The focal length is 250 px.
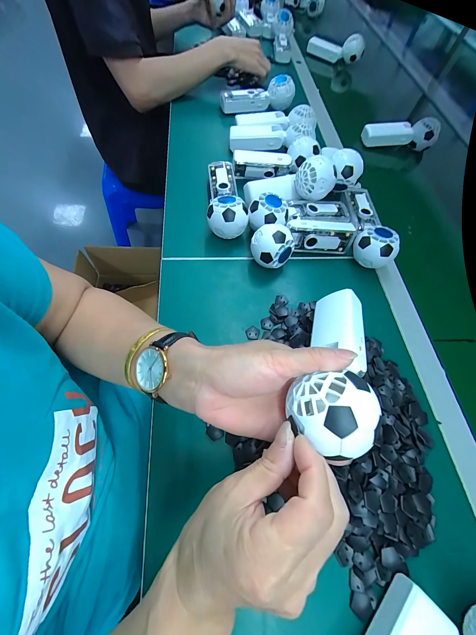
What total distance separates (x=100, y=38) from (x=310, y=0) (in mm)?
1048

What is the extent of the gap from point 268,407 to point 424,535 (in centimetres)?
22.7

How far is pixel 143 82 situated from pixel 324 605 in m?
0.867

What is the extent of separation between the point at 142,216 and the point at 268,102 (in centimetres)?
95.2

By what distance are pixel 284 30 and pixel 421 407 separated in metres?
1.084

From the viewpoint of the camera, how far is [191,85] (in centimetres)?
59.1

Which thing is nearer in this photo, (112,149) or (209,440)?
(209,440)

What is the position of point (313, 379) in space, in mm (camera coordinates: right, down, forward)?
(52, 43, 173)

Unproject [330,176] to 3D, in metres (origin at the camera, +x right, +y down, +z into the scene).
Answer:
(0.144, -0.220, 0.390)

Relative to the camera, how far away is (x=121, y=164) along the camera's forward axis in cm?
80.9

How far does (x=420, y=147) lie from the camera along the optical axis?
0.601 metres

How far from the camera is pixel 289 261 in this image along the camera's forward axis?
1.325 feet

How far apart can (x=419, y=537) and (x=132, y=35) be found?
0.896 m

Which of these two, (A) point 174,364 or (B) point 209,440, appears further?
(B) point 209,440

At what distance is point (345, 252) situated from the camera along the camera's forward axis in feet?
1.366

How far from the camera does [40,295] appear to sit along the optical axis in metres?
0.199

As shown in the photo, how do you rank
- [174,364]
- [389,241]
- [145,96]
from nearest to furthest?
1. [174,364]
2. [389,241]
3. [145,96]

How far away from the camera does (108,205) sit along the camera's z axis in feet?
4.045

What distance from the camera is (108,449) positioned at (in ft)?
0.876

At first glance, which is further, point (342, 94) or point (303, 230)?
point (342, 94)

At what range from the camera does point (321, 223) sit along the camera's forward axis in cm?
38.9

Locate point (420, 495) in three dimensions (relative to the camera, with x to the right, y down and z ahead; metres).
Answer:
(0.197, 0.192, 0.269)

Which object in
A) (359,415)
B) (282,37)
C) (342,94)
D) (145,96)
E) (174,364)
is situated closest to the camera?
(359,415)
